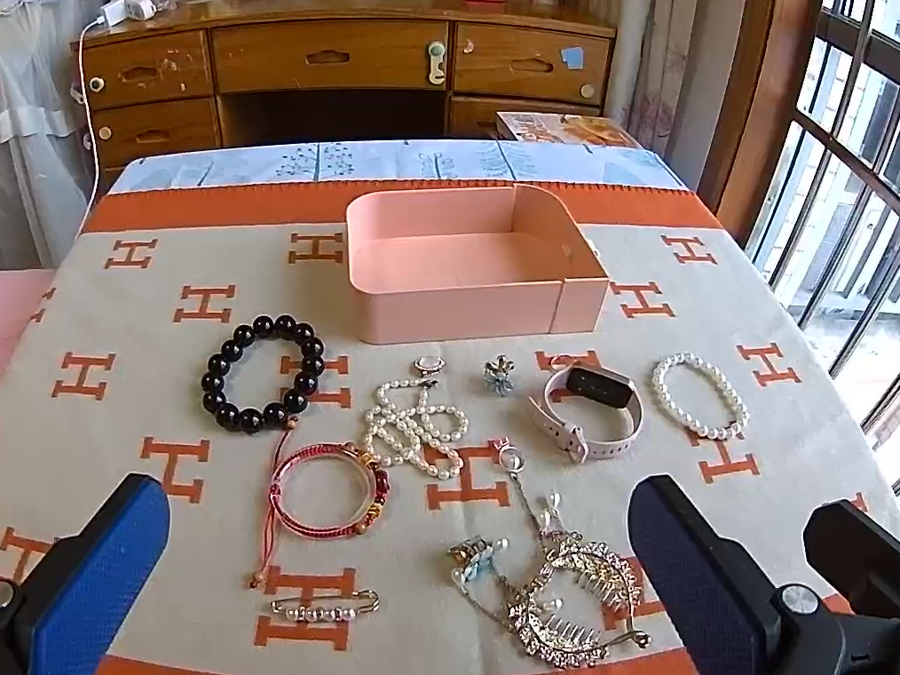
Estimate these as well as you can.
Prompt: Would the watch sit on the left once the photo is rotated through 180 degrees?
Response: yes

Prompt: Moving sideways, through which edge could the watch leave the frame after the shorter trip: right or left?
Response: right

